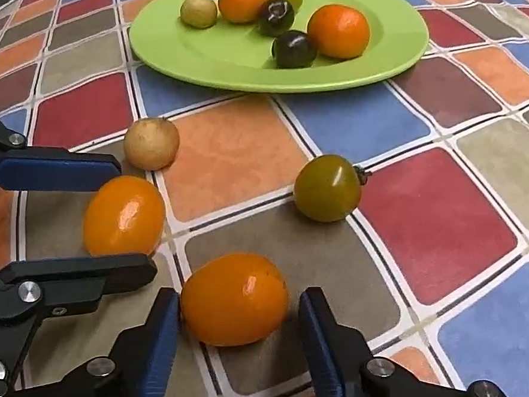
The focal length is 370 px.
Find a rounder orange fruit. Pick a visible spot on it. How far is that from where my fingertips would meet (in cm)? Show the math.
Where the fingertips would meet: pixel (243, 299), depth ≈ 12.9 cm
Rounder orange fruit: pixel (235, 298), depth ≈ 10.8 cm
Forward = object depth - fingertip depth = 10.8 - 12.9 = -2.1 cm
Right of the fingertips ≈ -0.3 cm
Down from the fingertips ≈ -0.6 cm
Total distance = √(forward² + right² + down²) = √((-2.1)² + (-0.3)² + (-0.6)²) = 2.2 cm
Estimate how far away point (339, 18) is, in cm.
19.8
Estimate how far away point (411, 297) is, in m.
0.128
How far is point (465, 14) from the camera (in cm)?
29.0
